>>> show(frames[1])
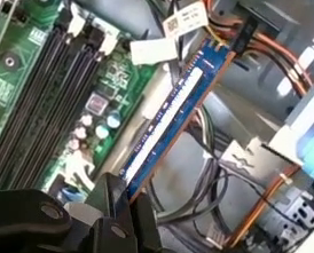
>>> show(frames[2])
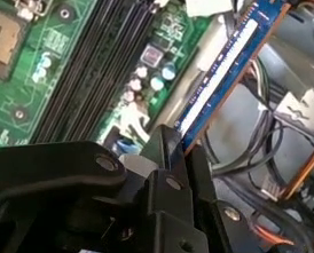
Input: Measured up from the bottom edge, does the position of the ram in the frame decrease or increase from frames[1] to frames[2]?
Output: increase
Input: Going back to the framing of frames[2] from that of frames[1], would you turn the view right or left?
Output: left
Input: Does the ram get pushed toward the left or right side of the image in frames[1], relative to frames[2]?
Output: left
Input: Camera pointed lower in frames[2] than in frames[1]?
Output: yes
